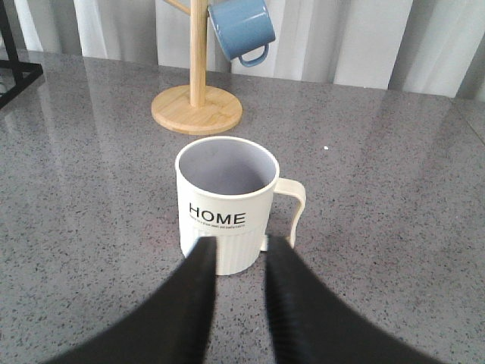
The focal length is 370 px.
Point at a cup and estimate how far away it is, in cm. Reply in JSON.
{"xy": [228, 174], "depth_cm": 35.0}
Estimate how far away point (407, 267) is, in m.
0.356
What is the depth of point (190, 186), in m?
0.273
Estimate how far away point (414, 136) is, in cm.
54.6
